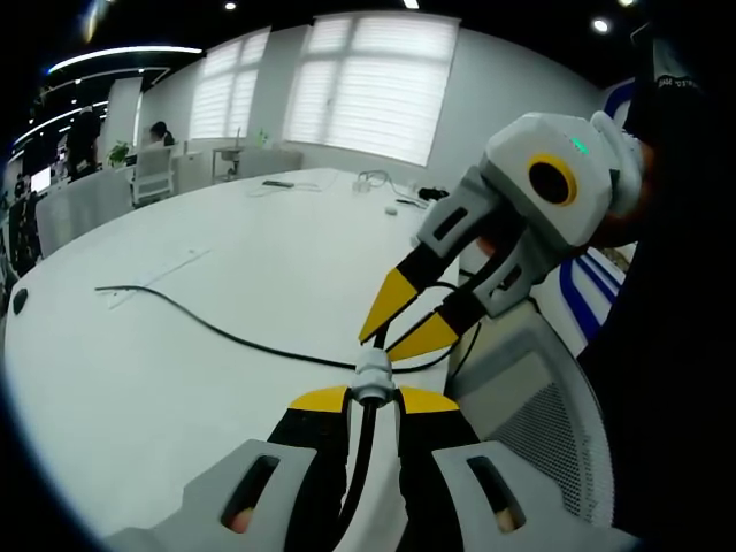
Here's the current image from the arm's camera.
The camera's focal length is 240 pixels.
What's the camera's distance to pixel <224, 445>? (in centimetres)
Estimated at 19 centimetres.
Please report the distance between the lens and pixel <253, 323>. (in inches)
Roughly 14 inches.
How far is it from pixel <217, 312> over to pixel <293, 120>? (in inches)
114 inches or so.
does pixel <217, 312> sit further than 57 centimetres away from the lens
No
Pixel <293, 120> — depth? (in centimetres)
237 centimetres from the camera.
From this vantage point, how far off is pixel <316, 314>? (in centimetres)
Estimated at 41 centimetres.
